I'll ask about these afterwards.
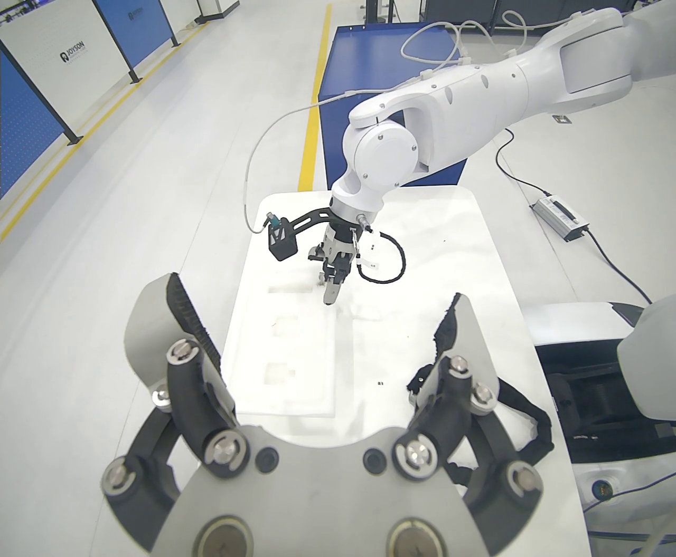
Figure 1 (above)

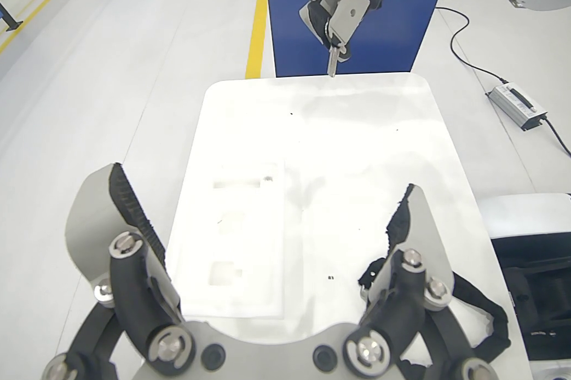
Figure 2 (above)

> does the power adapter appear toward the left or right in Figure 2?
Right
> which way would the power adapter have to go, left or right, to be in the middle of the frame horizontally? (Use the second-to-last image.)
Left
